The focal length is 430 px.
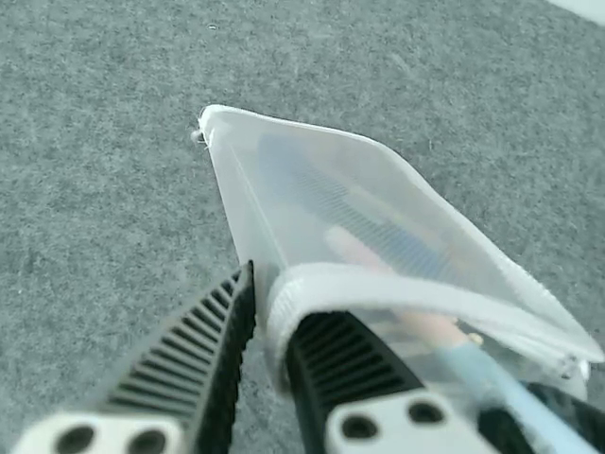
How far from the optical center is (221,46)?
0.284 metres

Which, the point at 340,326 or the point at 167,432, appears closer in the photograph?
the point at 167,432

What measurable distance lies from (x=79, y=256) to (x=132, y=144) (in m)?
0.074

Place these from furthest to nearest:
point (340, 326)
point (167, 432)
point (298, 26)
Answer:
1. point (298, 26)
2. point (340, 326)
3. point (167, 432)

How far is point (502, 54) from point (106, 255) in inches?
11.94

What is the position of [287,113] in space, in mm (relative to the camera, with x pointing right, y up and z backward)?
(-10, 77, -281)

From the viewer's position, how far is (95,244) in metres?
0.248

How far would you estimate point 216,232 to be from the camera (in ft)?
0.847

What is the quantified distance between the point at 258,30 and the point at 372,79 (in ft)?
0.278

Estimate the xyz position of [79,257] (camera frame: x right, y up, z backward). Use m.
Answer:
(-0.127, -0.016, -0.245)

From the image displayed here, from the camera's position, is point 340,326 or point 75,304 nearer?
point 340,326

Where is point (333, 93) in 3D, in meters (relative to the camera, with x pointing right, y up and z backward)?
(0.021, 0.093, -0.288)

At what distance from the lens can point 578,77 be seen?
12.52 inches

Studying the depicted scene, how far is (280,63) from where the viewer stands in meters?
0.288

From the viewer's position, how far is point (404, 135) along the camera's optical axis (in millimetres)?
288

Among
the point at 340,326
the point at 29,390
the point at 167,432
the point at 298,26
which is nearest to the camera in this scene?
the point at 167,432

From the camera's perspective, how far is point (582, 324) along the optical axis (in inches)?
10.89

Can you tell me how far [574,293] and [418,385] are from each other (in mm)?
252

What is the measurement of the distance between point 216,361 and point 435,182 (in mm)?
229

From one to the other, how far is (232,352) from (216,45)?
0.241 meters

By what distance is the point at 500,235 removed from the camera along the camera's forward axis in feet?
0.926

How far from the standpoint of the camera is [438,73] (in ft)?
0.993

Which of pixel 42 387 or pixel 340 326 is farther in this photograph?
pixel 42 387
